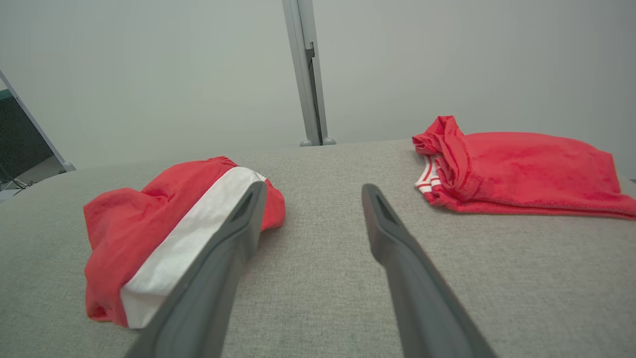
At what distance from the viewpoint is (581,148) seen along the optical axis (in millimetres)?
266

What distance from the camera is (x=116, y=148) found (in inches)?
33.36

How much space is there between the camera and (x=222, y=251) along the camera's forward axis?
71 millimetres

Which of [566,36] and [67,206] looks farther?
[566,36]

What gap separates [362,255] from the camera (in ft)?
0.711

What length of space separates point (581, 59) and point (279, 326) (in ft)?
2.649

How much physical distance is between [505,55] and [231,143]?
762mm

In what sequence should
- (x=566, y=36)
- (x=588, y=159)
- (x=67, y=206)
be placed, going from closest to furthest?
(x=588, y=159) < (x=67, y=206) < (x=566, y=36)

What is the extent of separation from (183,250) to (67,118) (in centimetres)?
102.0

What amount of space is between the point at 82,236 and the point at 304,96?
21.25 inches

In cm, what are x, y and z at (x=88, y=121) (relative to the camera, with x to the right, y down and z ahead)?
(-77.9, -18.4, 79.7)

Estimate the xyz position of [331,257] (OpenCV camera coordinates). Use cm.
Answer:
(1.4, 7.4, 21.9)

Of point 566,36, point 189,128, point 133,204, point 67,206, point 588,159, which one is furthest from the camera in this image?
point 189,128

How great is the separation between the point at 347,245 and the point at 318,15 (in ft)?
1.779

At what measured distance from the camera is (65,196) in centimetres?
40.3

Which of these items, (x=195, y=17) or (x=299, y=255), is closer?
(x=299, y=255)

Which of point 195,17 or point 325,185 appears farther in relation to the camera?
point 195,17

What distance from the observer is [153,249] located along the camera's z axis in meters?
0.172

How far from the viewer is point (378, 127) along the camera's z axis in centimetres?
68.1

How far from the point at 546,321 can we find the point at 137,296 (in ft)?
0.929

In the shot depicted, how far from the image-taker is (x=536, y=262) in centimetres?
19.1

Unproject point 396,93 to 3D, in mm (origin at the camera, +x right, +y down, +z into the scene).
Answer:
(205, -213, 622)

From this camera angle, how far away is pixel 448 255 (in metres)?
0.207
